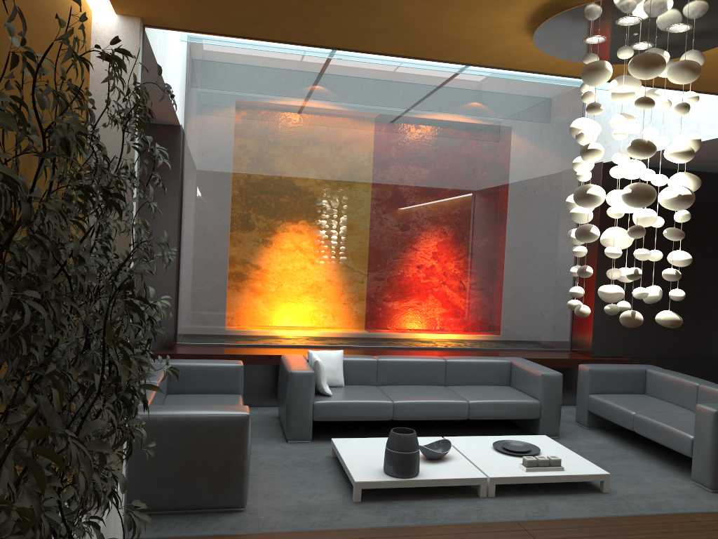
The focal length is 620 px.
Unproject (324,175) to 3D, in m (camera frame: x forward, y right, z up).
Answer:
(7.39, -0.41, 1.11)

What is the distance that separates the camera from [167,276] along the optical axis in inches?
259

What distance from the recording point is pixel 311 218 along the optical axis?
737 cm

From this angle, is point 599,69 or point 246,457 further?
point 246,457

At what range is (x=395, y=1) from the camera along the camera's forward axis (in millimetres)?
3053

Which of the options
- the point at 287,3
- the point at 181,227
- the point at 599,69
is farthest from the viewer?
the point at 181,227

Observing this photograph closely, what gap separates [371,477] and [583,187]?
2.59m

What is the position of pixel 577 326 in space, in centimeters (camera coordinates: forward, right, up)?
(802, 282, -74)

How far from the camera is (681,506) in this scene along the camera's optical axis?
4.61 metres

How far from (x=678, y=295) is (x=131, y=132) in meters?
2.82

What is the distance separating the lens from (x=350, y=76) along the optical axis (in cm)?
741

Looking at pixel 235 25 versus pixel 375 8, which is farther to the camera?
pixel 235 25

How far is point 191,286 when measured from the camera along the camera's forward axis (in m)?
7.11

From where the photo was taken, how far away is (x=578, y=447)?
234 inches

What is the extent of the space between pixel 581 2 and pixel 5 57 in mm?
2482

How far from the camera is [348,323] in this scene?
24.7 ft

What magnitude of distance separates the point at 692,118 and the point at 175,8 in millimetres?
5178

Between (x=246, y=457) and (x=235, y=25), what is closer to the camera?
(x=235, y=25)

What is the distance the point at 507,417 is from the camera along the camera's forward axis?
19.9ft

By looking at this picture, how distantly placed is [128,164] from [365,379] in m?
3.71

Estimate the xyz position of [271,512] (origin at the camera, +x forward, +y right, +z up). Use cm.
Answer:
(414, -58, -162)

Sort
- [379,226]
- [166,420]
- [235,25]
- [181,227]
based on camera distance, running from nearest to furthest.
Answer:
[235,25], [166,420], [181,227], [379,226]

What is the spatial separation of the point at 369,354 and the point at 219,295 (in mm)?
1864
